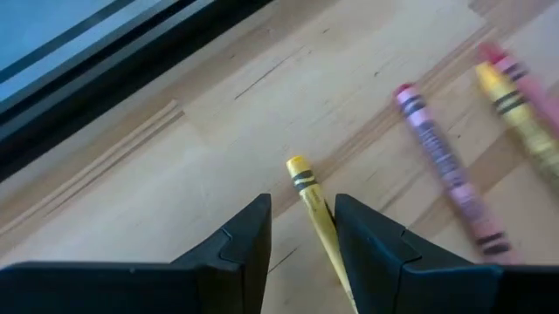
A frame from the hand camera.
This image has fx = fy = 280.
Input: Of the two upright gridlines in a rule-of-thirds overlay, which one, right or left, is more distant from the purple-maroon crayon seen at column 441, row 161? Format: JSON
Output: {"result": "left"}
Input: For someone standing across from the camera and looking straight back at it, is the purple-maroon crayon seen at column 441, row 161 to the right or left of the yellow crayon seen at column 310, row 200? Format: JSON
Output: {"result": "left"}
